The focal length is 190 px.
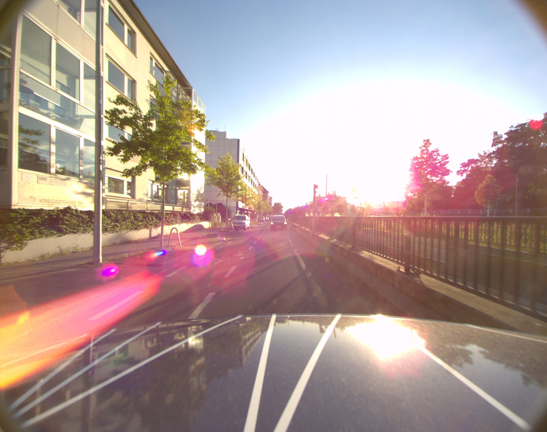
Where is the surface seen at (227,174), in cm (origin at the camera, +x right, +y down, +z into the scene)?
(-383, -355, 1565)

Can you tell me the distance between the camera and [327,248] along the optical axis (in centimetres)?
808

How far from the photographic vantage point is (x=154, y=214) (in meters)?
12.4

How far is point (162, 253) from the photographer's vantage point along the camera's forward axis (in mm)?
7101

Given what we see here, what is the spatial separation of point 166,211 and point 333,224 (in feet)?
37.4

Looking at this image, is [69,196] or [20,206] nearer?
[20,206]

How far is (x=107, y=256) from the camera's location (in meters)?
7.03

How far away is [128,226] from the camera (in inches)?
369

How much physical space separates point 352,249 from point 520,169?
51831 mm

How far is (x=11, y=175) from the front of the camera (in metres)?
5.65

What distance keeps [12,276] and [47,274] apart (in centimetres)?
63

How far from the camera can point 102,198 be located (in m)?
8.55

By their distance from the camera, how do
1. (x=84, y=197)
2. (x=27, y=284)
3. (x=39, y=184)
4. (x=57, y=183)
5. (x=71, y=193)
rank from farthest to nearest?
(x=84, y=197)
(x=71, y=193)
(x=57, y=183)
(x=39, y=184)
(x=27, y=284)

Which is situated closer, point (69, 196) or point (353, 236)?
point (353, 236)

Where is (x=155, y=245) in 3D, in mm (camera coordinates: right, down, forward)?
(-5908, 1360, 9489)

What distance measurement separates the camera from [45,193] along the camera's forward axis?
21.4ft

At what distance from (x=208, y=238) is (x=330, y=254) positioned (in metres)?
9.23

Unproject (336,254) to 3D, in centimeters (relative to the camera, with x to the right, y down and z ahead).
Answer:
(222, 130, 689)

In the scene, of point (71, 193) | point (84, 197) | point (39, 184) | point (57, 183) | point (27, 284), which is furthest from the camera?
point (84, 197)

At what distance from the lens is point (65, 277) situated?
4.74m

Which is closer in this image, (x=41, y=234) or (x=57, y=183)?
(x=41, y=234)

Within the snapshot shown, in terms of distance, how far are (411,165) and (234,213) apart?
32.4 m

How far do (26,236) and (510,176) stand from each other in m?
61.2
